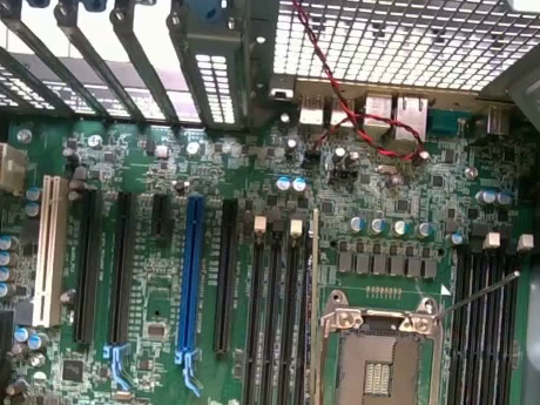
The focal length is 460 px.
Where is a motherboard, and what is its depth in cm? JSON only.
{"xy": [215, 292], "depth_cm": 27.8}
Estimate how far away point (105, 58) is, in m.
0.196
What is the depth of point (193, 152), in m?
0.277
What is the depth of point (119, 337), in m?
0.267
